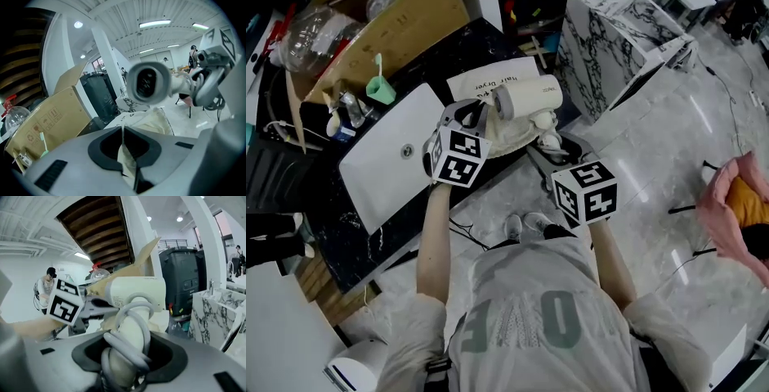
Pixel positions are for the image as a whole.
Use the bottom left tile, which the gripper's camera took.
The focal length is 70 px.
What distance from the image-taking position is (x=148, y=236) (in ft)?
2.08

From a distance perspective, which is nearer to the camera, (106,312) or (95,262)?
(106,312)

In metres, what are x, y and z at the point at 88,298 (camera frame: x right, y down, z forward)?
(-0.107, 0.012, 0.208)

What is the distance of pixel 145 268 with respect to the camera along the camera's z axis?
1029 millimetres

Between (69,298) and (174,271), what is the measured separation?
1.02 m

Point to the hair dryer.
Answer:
[135, 292]

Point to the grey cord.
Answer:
(126,348)

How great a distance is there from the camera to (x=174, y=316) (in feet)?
2.89

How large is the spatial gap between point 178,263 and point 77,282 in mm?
3657

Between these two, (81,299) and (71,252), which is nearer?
(81,299)

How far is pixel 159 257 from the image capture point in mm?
683

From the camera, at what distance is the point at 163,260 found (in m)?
0.82

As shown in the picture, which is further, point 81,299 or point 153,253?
point 153,253

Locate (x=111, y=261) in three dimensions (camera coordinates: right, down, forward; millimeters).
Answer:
(-413, -1167, 2411)

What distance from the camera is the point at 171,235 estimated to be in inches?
177.96

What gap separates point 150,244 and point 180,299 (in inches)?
30.90

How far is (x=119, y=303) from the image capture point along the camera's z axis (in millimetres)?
127

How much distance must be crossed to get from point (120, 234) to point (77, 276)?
2.64 m

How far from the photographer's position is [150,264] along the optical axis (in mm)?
751
